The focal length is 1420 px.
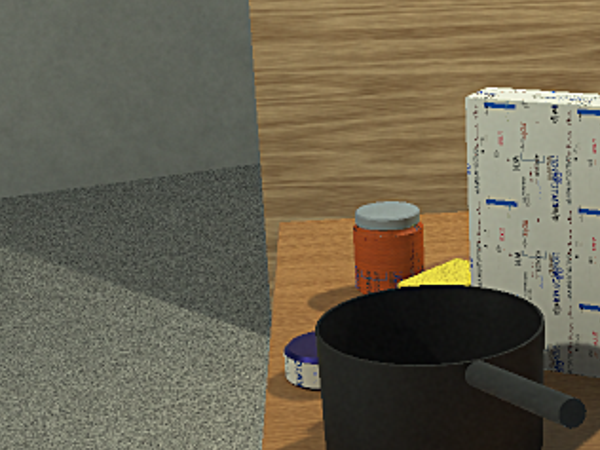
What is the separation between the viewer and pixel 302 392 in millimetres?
1402

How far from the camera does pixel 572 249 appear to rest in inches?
53.38

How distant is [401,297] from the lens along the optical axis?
4.365 ft

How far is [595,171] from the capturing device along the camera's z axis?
1321 millimetres

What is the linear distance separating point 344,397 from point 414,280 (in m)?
0.433

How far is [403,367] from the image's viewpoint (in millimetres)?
1147

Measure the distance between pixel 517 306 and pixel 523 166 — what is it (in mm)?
153

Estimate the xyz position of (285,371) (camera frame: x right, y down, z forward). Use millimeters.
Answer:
(-14, 145, 1427)

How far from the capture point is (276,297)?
1.676 m

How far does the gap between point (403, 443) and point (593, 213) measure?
317 millimetres

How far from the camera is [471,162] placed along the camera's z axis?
1389 mm

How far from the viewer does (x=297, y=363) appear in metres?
1.400

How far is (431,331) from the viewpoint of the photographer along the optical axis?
4.400ft

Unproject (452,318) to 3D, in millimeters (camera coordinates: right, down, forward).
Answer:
(143, 88, 1333)

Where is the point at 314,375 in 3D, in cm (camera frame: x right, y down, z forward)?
(1.4, 14.6, 139.2)
